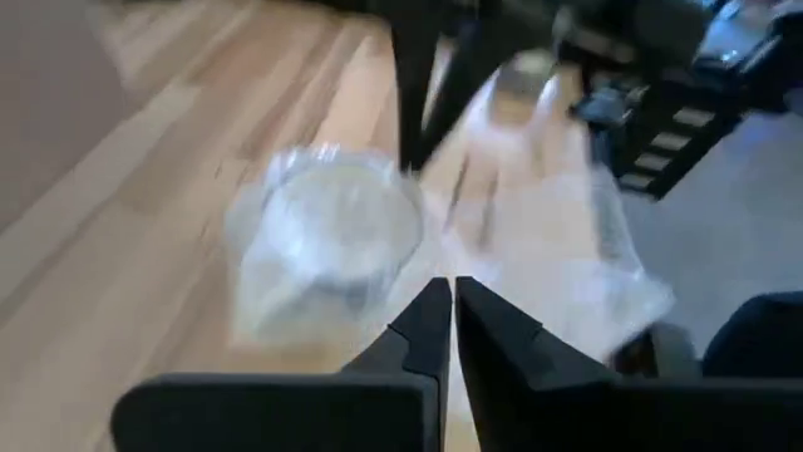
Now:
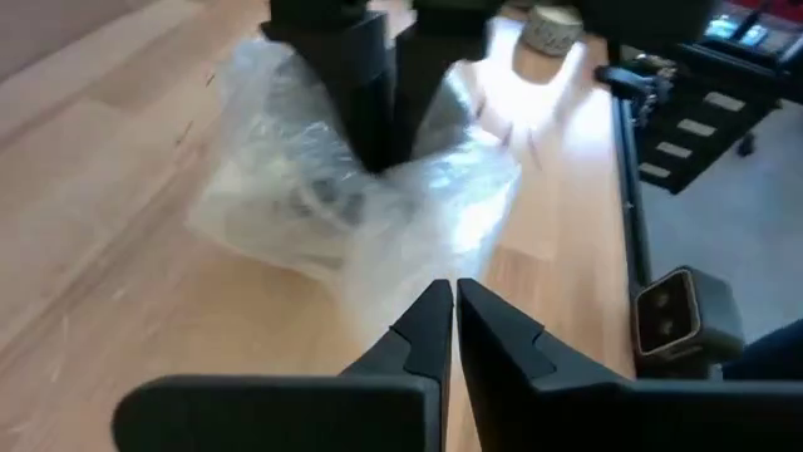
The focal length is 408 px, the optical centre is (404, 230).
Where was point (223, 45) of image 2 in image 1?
[224, 129]
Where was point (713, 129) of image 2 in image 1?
[687, 140]
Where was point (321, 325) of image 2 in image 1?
hidden
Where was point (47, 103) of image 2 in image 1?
[80, 217]
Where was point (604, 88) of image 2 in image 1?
[579, 118]
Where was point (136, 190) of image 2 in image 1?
[169, 291]
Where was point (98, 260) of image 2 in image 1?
[148, 364]
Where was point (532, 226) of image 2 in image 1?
[521, 275]
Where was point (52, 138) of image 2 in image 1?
[90, 252]
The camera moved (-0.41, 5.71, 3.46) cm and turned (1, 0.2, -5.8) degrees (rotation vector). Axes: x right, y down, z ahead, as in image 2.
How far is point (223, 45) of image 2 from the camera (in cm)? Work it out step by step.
Same point in image 1: (224, 129)
Lens distortion: small
With the camera's turn undone = (224, 129) rotated by (-1, -0.2, 5.8) degrees = (234, 119)
Disparity in y = 119 - 45 = 74 px
Pixels from centre = 119 - 230 = -111 px
Depth = (focal length * move down - pixels from centre * move ahead) / disparity = (408 * 5.71 - (-111) * 3.46) / 74 = (2329.68 - (-384.06)) / 74 = 2713.74 / 74 = 36.7 cm
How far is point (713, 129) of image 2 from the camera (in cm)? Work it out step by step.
Same point in image 1: (687, 140)
Lens distortion: small
With the camera's turn undone = (687, 140) rotated by (-1, -0.2, 5.8) degrees = (691, 176)
Disparity in y = 176 - 129 = 47 px
Pixels from centre = 176 - 230 = -54 px
Depth = (focal length * move down - pixels from centre * move ahead) / disparity = (408 * 5.71 - (-54) * 3.46) / 47 = (2329.68 - (-186.84)) / 47 = 2516.52 / 47 = 53.5 cm
